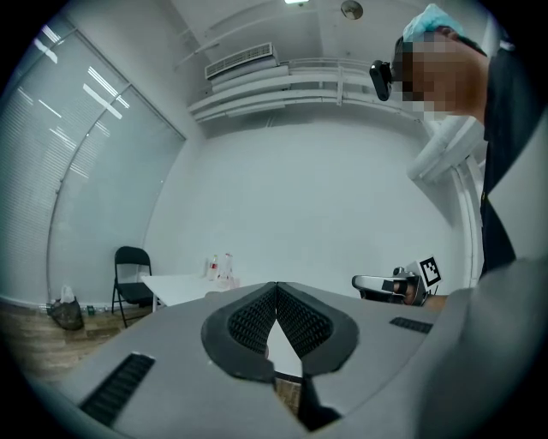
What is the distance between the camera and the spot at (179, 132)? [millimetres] 1394 mm
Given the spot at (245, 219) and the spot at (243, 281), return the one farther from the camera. The spot at (245, 219)
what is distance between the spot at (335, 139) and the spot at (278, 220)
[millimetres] 1102 mm
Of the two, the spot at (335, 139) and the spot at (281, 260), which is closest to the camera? The spot at (281, 260)
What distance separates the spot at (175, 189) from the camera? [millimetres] 1545 mm
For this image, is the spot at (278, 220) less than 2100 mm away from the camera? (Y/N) Y
